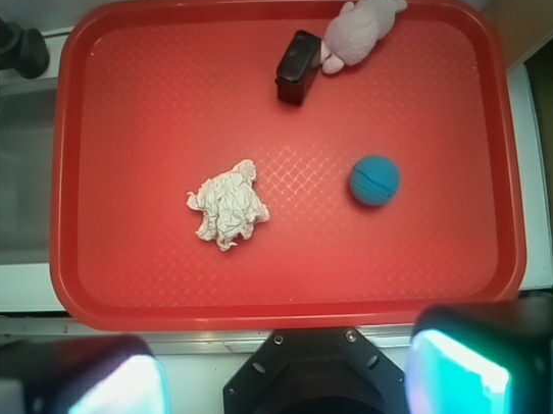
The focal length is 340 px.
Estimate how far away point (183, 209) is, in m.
0.282
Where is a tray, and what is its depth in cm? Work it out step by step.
Pixel: (113, 109)
Edges: (53, 166), (514, 154)
Size in the image = √((514 - 53)² + (166 - 154)²) = 461 px
True size ≈ 39.1 cm
Distance = focal length · true size / size in the image = 340 · 39.1 / 461 = 28.8 cm
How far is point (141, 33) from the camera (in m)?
0.296
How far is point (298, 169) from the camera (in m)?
0.288
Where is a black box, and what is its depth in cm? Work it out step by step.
Pixel: (298, 67)
Edges: (281, 101), (315, 34)
Size in the image = √((315 - 281)² + (101 - 34)²) = 75 px
True size ≈ 5.8 cm
Distance = focal length · true size / size in the image = 340 · 5.8 / 75 = 26.3 cm
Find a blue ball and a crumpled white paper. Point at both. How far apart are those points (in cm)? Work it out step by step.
Blue ball: pixel (374, 179), depth ≈ 25.1 cm
Crumpled white paper: pixel (227, 203), depth ≈ 24.4 cm
Gap across the image ≈ 11.1 cm
Depth gap = 25.1 - 24.4 = 0.7 cm
Distance = √(gap across the image² + depth gap²) = √(11.1² + 0.7²) = 11.1 cm
